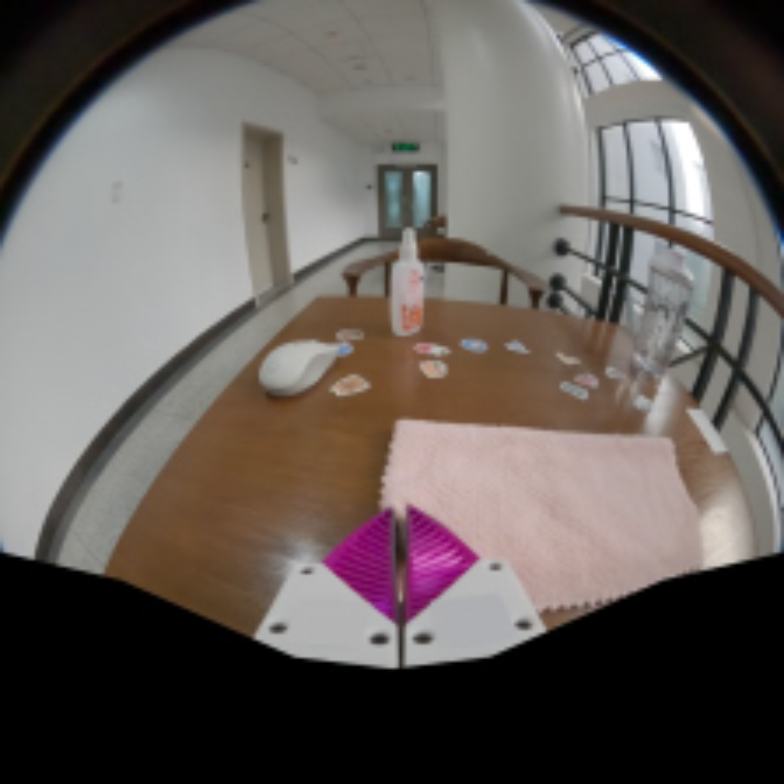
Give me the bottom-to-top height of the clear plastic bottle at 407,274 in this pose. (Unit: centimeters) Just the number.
15.0

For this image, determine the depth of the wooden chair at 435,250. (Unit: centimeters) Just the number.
103.8

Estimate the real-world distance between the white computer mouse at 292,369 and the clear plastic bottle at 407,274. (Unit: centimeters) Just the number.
19.9

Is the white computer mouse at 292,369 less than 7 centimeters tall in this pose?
Yes.

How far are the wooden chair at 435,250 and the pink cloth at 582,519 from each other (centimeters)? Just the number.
105.9

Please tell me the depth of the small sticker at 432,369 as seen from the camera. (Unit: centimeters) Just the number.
36.7

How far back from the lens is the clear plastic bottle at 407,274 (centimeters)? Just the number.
39.1

